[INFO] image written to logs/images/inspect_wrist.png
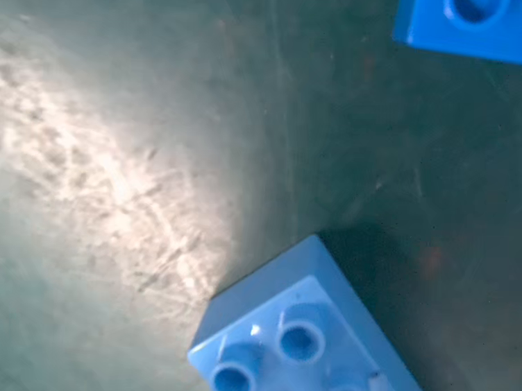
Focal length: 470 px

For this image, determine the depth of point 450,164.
9.7 centimeters

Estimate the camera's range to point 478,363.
10.8 centimeters

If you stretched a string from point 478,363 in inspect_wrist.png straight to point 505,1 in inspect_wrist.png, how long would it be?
7.6 centimeters

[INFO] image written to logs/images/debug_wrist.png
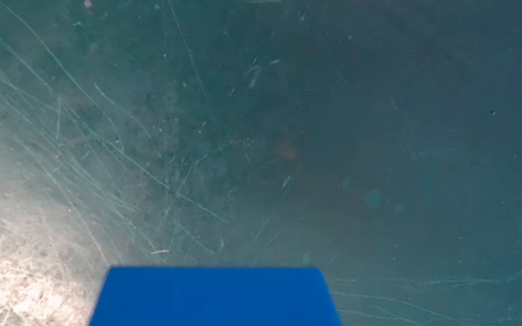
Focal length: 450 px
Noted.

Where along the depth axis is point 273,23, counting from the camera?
17.5 centimeters

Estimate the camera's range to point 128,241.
17.3 centimeters

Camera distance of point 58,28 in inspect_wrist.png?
10.0 centimeters

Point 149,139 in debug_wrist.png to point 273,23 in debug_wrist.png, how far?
6.2 centimeters

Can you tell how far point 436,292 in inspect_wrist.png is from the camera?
10.5 centimeters

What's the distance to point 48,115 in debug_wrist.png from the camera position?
15.6 centimeters

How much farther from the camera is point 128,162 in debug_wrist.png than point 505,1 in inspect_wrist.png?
9.6 centimeters

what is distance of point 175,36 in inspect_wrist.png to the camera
9.7 centimeters

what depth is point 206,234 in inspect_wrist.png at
10.8 centimeters

